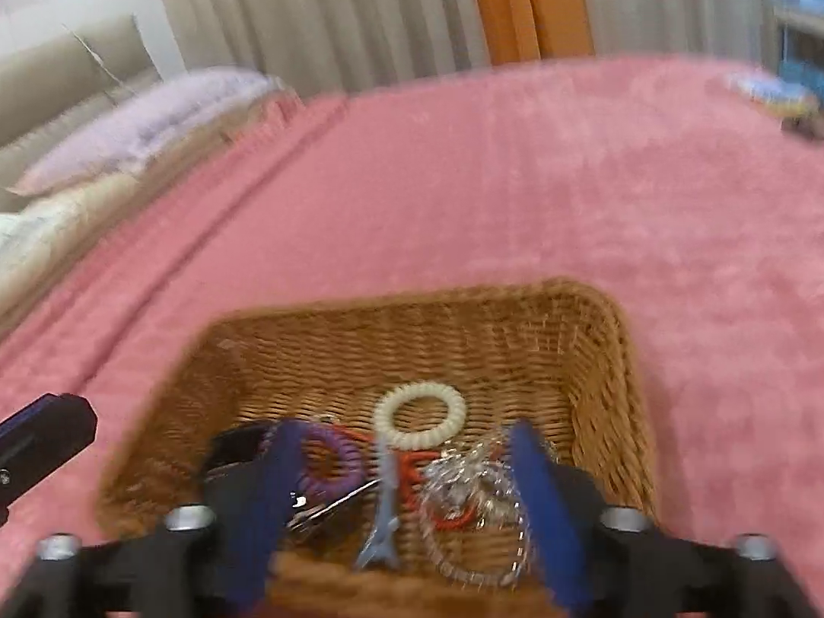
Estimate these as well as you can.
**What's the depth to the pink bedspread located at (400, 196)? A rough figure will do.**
Looks like 58 centimetres.

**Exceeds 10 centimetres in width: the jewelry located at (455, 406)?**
No

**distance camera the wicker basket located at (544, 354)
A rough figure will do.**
Roughly 27 centimetres from the viewpoint.

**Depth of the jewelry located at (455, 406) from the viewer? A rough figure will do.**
27 centimetres, roughly.

